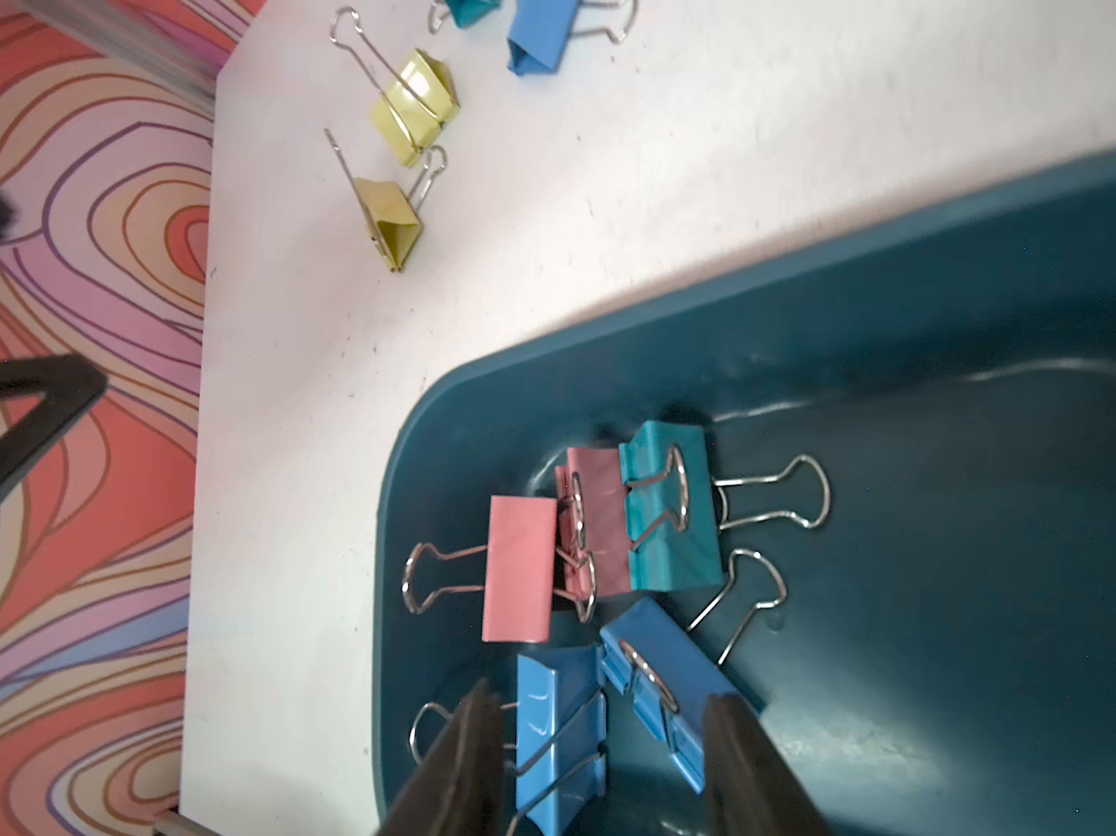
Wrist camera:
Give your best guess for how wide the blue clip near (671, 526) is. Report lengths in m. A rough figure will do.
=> approximately 0.03 m
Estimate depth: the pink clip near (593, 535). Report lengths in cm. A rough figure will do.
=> approximately 18 cm
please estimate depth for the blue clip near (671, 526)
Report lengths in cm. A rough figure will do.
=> approximately 16 cm
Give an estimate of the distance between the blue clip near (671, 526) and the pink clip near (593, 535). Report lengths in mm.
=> approximately 31 mm
